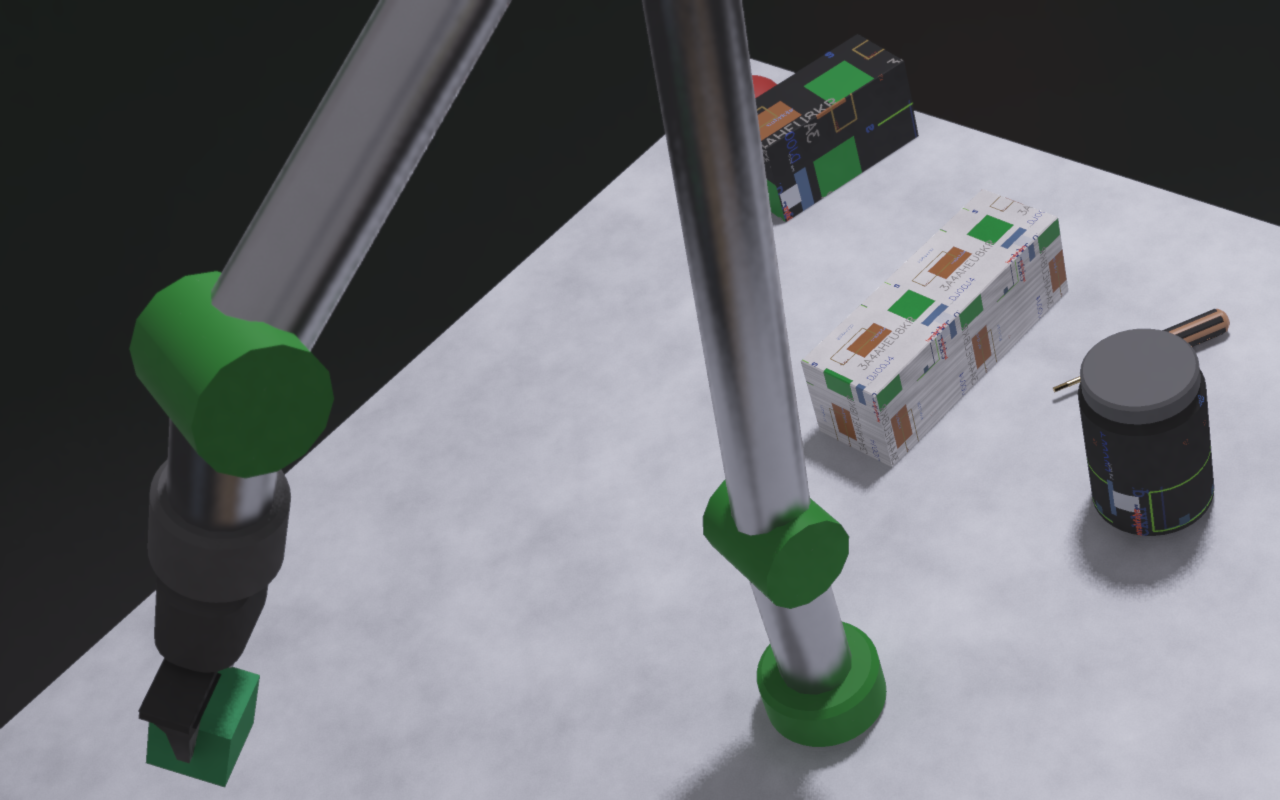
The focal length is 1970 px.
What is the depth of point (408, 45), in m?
0.74
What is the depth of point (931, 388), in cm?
131.0
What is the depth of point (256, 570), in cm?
80.5
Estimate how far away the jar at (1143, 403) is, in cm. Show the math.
Physical size ≈ 12.9 cm
Edges: (1137, 329), (1154, 535)
Size in the image = √((1154 − 1137)² + (535 − 329)²) = 207 px
Depth = focal length × physical size / size in the image = 1970 × 12.9 / 207 = 122.8 cm
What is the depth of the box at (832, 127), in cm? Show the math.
Physical size ≈ 9.2 cm
Edges: (796, 72), (861, 172)
Size in the image = √((861 − 796)² + (172 − 72)²) = 119 px
Depth = focal length × physical size / size in the image = 1970 × 9.2 / 119 = 152.3 cm
